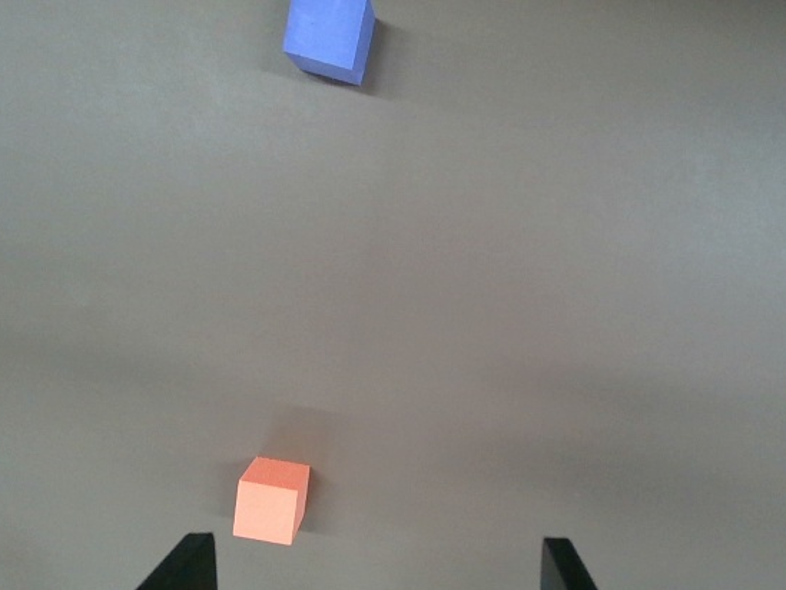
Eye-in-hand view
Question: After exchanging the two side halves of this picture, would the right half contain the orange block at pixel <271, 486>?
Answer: yes

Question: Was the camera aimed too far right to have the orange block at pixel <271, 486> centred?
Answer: yes

